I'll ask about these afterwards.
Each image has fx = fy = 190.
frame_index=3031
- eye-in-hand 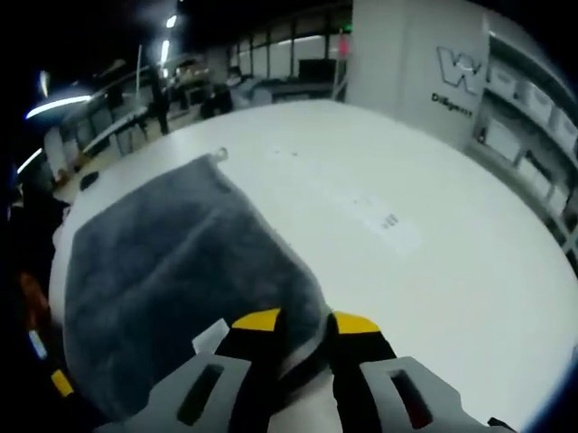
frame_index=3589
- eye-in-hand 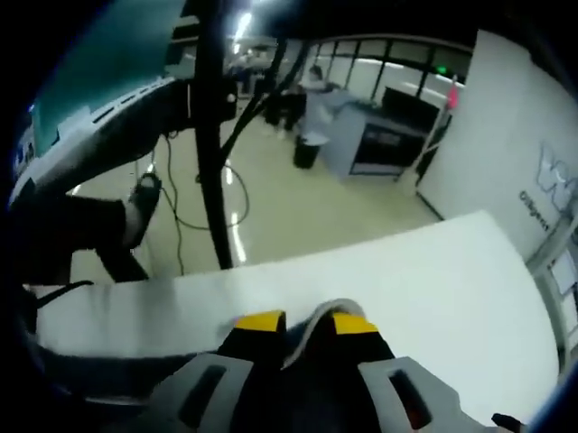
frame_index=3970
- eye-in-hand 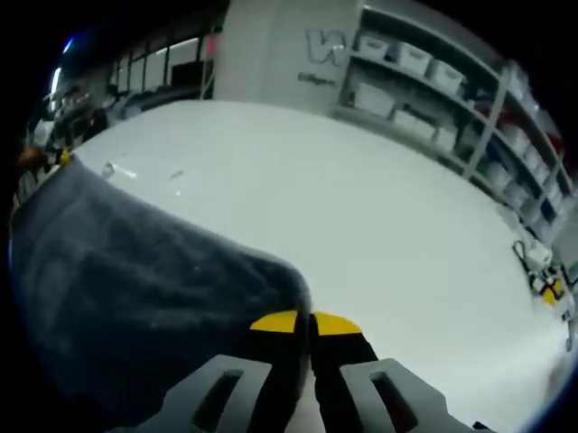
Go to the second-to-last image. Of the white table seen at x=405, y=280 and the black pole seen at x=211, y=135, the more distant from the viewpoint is the black pole.
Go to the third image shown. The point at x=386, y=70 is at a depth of 1448 millimeters.
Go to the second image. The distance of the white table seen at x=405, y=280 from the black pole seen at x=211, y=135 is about 291 millimeters.
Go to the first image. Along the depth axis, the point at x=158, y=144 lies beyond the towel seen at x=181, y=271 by 293 millimeters.
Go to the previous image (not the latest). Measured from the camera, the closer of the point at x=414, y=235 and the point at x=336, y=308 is the point at x=336, y=308.
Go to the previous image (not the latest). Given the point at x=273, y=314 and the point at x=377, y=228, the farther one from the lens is the point at x=377, y=228.
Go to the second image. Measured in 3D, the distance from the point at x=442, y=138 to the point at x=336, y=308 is 2350 millimeters.
